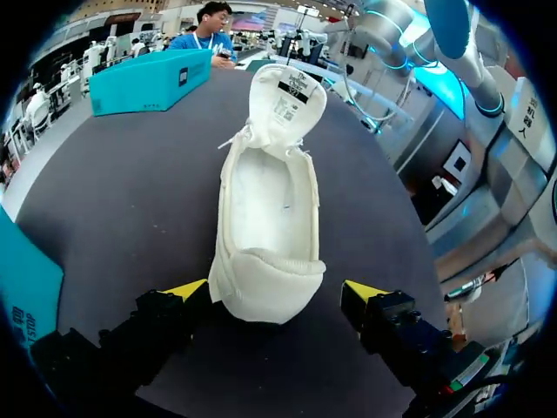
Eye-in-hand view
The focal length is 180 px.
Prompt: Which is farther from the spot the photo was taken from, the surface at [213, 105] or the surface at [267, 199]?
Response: The surface at [213, 105]

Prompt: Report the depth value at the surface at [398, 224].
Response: Roughly 12.2 inches

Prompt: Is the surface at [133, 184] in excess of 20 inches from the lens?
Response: Nope

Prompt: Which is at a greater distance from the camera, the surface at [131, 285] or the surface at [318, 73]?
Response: The surface at [318, 73]

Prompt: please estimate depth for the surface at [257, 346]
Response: Roughly 5.8 inches

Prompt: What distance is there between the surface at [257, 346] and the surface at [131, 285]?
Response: Roughly 5.8 inches

